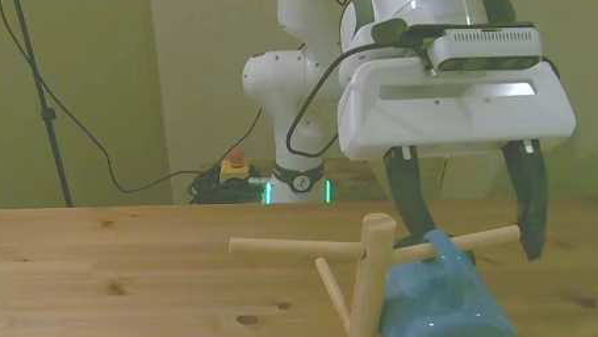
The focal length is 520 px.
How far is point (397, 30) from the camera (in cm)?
43.1
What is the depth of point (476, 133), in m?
0.429
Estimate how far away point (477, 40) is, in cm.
43.1
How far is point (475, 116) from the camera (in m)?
0.431
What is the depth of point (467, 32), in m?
0.423
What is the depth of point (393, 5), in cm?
46.6
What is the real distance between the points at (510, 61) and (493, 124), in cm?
6.8
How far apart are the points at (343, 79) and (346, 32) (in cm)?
12.1
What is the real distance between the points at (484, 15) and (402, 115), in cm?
11.4
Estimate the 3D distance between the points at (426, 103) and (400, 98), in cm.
2.3
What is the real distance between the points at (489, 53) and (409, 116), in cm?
10.3
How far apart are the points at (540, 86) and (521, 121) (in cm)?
4.3
